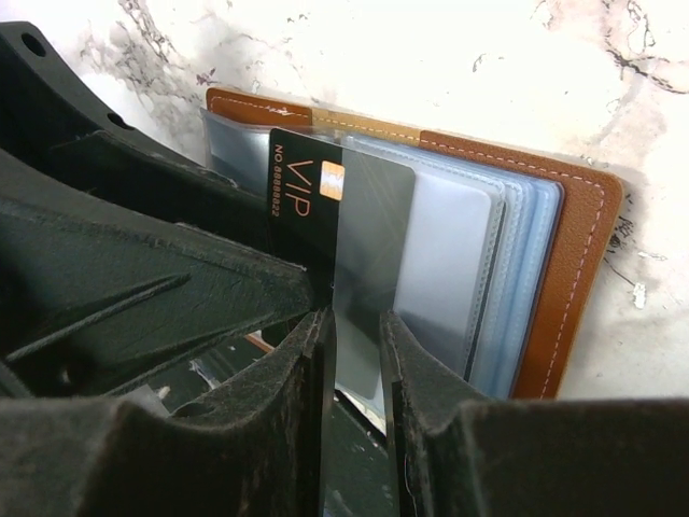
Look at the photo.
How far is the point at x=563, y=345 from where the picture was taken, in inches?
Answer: Approx. 4.6 inches.
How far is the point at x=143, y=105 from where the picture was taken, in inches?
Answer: Approx. 9.5 inches.
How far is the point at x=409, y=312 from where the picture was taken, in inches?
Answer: Approx. 5.6 inches.
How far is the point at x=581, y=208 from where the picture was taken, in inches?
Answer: Approx. 4.2 inches.
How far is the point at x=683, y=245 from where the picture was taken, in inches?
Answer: Approx. 4.0 inches.
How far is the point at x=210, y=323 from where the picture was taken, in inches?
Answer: Approx. 5.4 inches.
